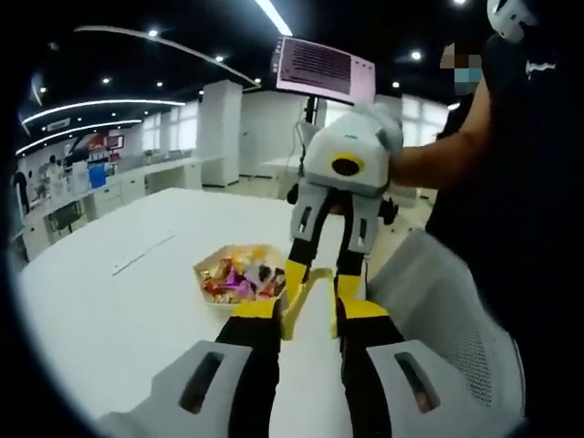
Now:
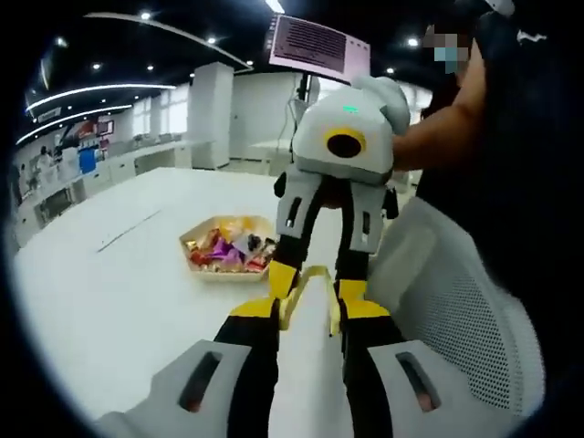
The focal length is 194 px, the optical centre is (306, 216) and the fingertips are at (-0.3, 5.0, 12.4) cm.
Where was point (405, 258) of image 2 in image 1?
[408, 286]
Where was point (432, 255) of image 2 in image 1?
[431, 286]
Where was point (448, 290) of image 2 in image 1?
[444, 319]
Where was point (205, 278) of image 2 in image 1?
[219, 309]
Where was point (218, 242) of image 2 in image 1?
[230, 272]
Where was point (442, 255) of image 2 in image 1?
[440, 286]
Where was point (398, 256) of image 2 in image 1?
[401, 285]
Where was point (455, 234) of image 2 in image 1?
[455, 266]
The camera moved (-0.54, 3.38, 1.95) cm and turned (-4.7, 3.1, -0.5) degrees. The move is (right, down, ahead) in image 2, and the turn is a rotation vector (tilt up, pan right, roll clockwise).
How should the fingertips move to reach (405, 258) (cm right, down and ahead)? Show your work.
Match in image 1: (408, 286)
Lens distortion: too large to triangulate
Depth by eye ≈ 28.4 cm
Right of the camera ≈ 16.4 cm
Down from the camera ≈ 7.0 cm
Offset = (right, down, depth) − fingertips = (16.4, 7.0, 28.4) − (-0.3, 5.0, 12.4) = (16.7, 2.0, 16.0) cm
Between the fingers? no
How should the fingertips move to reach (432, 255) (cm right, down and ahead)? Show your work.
Match in image 1: (431, 286)
Lens distortion: too large to triangulate
Depth by eye ≈ 23.8 cm
Right of the camera ≈ 18.6 cm
Down from the camera ≈ 5.9 cm
Offset = (right, down, depth) − fingertips = (18.6, 5.9, 23.8) − (-0.3, 5.0, 12.4) = (18.9, 0.9, 11.4) cm
Between the fingers? no
